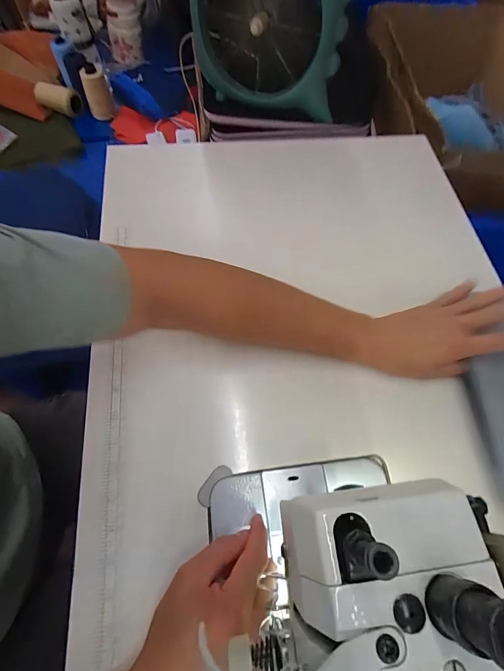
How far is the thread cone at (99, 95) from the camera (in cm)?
87.3
